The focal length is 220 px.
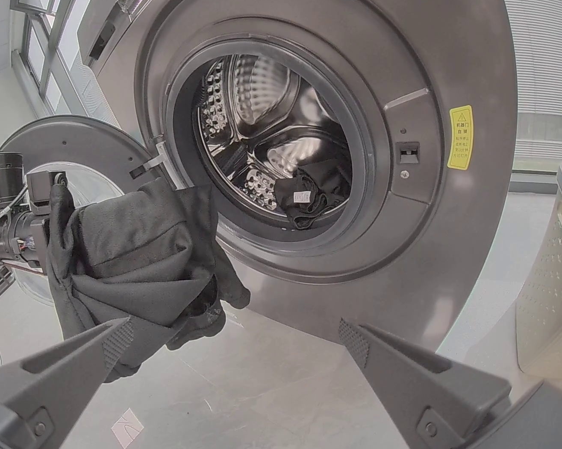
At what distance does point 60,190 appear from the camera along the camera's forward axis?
11.8 cm

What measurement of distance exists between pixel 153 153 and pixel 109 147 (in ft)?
0.290

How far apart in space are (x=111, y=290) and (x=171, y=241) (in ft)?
0.189

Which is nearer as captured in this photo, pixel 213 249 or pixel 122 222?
pixel 122 222

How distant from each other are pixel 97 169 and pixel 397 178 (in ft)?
1.462

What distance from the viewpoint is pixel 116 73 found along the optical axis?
261 mm

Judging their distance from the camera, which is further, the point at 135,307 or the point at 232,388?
the point at 232,388

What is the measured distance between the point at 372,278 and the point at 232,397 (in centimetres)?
43.0

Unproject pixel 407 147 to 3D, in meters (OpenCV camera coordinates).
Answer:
(0.118, -0.068, 0.190)

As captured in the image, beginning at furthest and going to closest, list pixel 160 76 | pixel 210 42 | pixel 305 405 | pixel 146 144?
pixel 305 405, pixel 146 144, pixel 160 76, pixel 210 42

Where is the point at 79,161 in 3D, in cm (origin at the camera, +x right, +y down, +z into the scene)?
(-34.4, -10.8, 27.6)

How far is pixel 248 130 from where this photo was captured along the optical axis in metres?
0.598

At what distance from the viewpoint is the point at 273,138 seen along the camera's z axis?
580 mm

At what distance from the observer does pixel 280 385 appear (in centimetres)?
45.9

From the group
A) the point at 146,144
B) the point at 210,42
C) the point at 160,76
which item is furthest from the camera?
the point at 146,144

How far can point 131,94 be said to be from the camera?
28.6 centimetres

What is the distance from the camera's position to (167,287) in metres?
0.145

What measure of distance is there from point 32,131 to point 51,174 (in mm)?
251

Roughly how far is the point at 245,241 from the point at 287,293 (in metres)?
0.144

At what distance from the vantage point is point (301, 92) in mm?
450

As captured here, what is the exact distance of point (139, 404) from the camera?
17.07 inches

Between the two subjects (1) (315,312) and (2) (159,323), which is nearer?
(2) (159,323)

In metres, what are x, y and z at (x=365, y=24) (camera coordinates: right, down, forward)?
(0.075, -0.152, 0.134)
